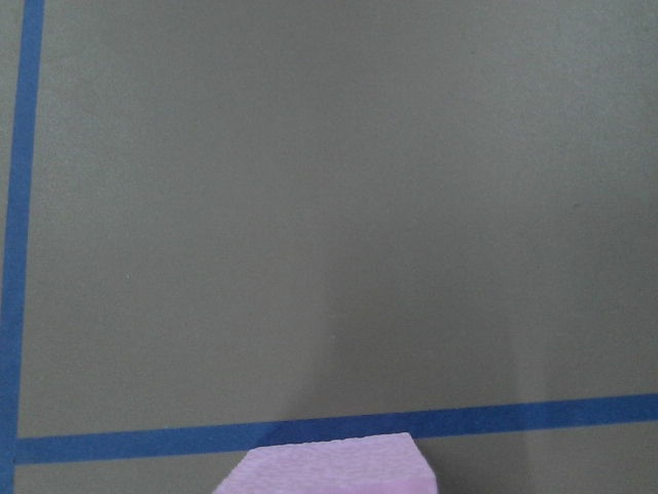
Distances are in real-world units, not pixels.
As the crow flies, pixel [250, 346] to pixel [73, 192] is 4 inches.
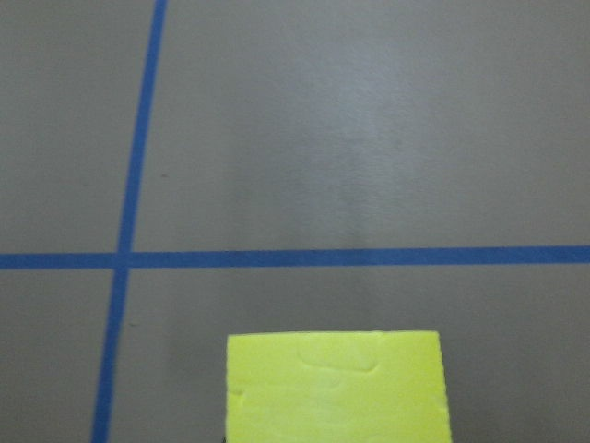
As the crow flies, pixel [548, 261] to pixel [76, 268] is 11 inches.
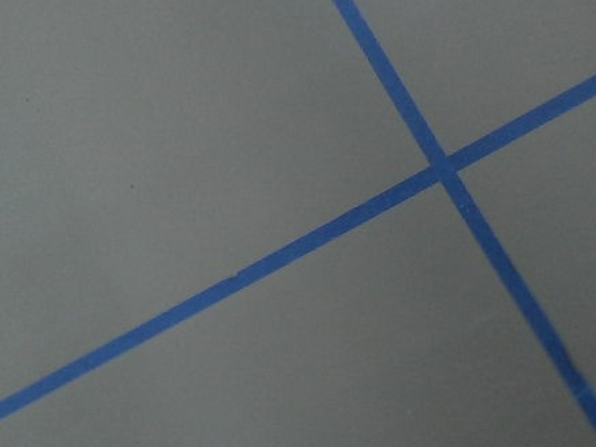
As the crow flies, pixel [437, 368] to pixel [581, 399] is 3 inches.
